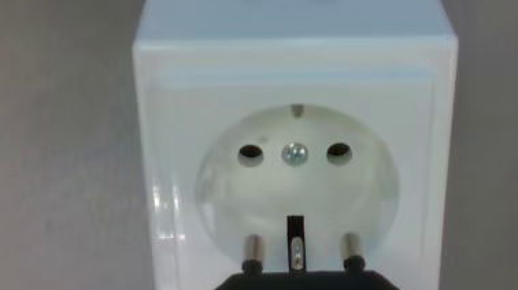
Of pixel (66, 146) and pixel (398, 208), pixel (398, 208) is higher.
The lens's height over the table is 190 millimetres.
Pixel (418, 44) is 46 millimetres above the table.
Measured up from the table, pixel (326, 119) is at 39 millimetres.
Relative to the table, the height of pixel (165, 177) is 49 millimetres.
